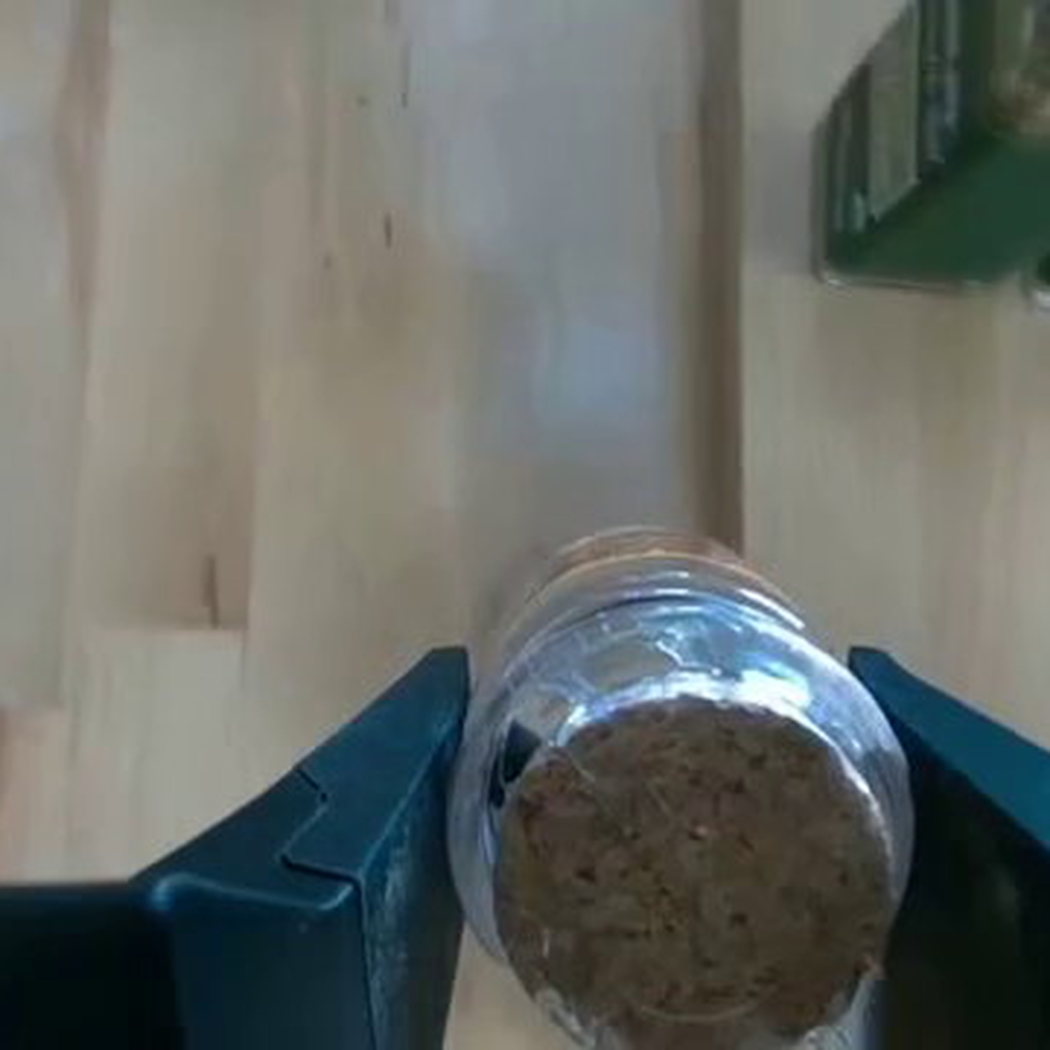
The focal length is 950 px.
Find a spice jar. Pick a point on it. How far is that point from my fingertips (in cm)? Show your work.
Where the fingertips would meet: at (656, 689), depth ≈ 10.9 cm
Spice jar: at (681, 791), depth ≈ 6.8 cm
Ahead = object depth − fingertip depth = 6.8 − 10.9 = -4.1 cm
Right of the fingertips ≈ -0.2 cm
Down from the fingertips ≈ 0.0 cm
Straight-line distance = √(ahead² + right² + down²) = √((-4.1)² + (-0.2)² + 0.0²) = 4.1 cm
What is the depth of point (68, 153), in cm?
23.7
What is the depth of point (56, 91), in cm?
23.7
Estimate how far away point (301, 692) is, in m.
0.236
